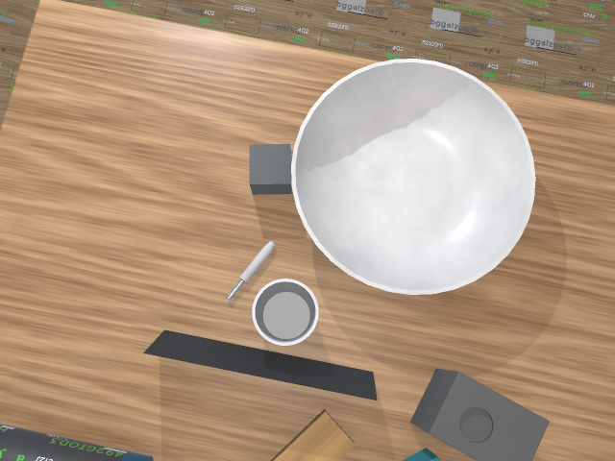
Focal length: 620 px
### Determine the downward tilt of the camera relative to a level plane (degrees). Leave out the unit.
79

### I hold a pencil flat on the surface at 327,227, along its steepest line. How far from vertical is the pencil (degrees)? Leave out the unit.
44

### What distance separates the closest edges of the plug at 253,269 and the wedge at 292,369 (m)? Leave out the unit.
0.031

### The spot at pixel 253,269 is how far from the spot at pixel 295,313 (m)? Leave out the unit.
0.046

